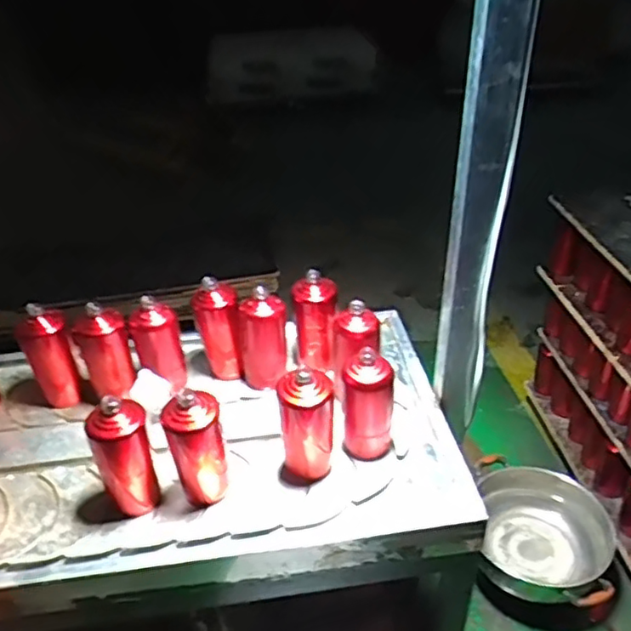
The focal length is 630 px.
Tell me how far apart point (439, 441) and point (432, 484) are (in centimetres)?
7.4

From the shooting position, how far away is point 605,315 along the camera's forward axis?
5.125 ft

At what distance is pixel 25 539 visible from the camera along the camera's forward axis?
35.95 inches

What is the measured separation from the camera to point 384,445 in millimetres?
1014

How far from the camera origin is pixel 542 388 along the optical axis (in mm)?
1992

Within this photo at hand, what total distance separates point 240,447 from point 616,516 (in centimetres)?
113.6

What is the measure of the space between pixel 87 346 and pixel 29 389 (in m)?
0.175

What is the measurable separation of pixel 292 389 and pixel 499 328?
1839 mm

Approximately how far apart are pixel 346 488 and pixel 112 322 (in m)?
0.488

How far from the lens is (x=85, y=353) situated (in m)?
1.130

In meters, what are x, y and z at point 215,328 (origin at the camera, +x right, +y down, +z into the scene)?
(-0.185, 0.024, 1.162)

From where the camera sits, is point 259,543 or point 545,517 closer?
point 259,543

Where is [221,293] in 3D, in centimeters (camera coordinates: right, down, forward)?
(-16.8, -3.9, 112.3)

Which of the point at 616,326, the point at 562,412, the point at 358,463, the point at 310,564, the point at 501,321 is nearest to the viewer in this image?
the point at 310,564

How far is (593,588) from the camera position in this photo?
1.361 metres

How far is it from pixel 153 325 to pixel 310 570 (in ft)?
1.634

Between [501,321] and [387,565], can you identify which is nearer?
[387,565]

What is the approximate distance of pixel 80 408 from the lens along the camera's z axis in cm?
116.3

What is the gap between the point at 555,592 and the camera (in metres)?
1.402

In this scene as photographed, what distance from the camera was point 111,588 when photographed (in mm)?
881

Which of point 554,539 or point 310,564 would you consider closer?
point 310,564

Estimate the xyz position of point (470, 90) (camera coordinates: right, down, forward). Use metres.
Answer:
(0.209, -0.303, 0.847)

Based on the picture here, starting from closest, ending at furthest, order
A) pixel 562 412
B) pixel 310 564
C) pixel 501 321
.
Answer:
pixel 310 564 → pixel 562 412 → pixel 501 321
